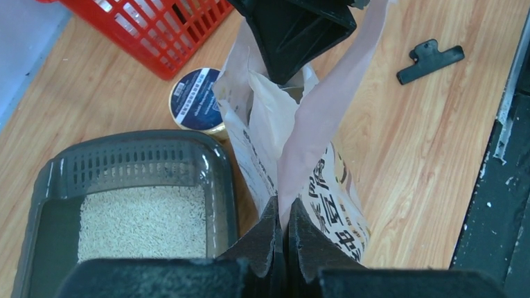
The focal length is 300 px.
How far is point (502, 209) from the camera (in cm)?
38.6
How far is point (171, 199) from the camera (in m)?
0.425
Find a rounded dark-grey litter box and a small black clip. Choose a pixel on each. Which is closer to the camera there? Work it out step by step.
Rounded dark-grey litter box: pixel (152, 158), depth ≈ 37.1 cm
Small black clip: pixel (431, 60), depth ≈ 43.1 cm
Comparison: 37.1 < 43.1
Answer: rounded dark-grey litter box
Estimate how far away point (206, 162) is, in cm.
35.6
